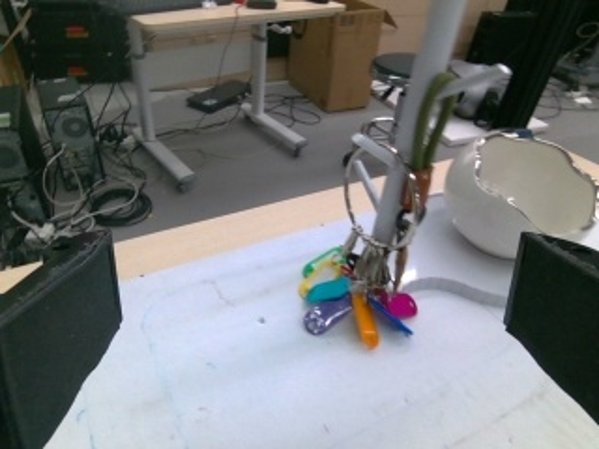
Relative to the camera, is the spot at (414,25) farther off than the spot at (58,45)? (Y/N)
Y

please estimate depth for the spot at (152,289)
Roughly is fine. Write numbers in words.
thirty-six centimetres

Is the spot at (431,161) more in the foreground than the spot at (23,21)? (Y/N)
Y

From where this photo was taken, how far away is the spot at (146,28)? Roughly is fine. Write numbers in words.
one hundred fourteen centimetres

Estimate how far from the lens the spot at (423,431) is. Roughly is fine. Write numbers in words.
twenty-nine centimetres

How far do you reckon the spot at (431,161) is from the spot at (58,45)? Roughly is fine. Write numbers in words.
two hundred sixty-three centimetres

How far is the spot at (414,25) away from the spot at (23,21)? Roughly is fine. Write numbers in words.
two hundred thirty-seven centimetres

